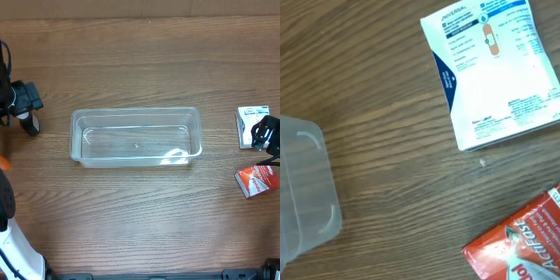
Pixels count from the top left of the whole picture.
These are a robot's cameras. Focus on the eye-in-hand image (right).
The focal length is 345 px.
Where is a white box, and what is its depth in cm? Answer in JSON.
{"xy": [494, 63], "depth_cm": 24.6}
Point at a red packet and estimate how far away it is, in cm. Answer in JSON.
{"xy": [537, 257], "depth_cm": 23.5}
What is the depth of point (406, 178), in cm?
30.3
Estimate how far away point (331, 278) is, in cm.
32.0
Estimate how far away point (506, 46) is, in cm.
24.3
